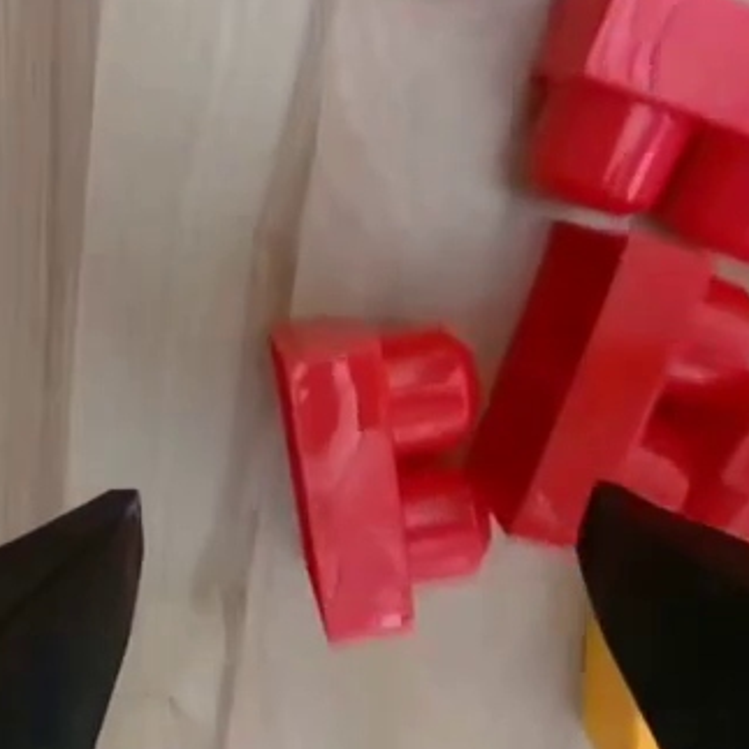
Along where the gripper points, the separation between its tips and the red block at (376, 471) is 3.8 cm.
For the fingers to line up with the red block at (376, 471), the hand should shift 0.6 cm right.
